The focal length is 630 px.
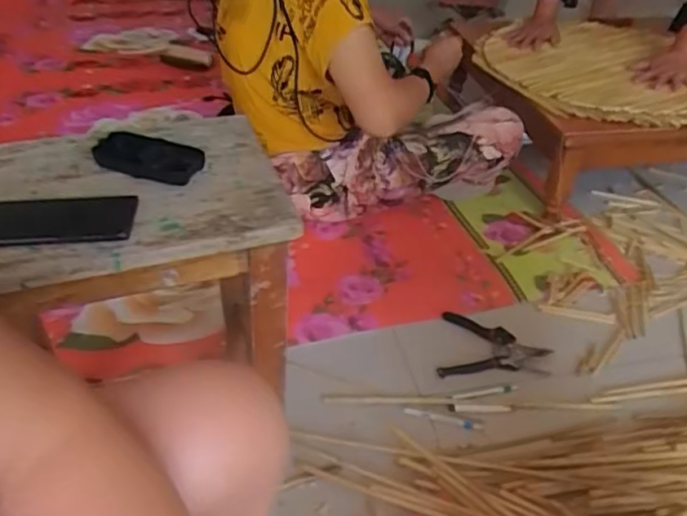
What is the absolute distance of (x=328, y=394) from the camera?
101.0 centimetres

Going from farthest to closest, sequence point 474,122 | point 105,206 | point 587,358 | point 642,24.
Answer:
point 642,24, point 474,122, point 587,358, point 105,206

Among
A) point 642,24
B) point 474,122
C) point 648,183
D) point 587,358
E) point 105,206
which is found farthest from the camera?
point 642,24

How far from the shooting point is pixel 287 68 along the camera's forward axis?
1131 millimetres

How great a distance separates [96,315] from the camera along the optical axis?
3.567 ft

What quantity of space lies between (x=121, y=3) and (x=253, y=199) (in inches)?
79.64

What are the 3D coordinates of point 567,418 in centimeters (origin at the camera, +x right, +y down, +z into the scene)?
(35.6, 25.5, 100.3)

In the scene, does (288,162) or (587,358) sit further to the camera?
(288,162)

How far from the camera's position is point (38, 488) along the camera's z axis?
29.1 centimetres

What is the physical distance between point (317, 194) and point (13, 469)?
1.04 m

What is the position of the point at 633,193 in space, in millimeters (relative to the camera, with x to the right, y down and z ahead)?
(718, -161, 1564)

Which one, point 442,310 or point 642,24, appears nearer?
point 442,310

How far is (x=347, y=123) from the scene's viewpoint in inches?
49.91

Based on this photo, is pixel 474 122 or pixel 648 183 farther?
pixel 648 183

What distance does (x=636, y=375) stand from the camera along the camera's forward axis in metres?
1.07

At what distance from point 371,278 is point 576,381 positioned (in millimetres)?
409

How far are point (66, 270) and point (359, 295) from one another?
0.69 meters

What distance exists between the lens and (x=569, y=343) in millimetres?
1124

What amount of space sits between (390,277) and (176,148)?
66.0cm

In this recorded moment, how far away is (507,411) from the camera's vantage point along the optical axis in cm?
100.7

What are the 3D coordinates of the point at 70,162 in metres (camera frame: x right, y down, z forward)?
(-0.290, -0.102, 0.672)

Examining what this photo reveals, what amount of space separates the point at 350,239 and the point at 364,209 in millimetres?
71

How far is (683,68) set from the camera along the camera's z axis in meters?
1.45
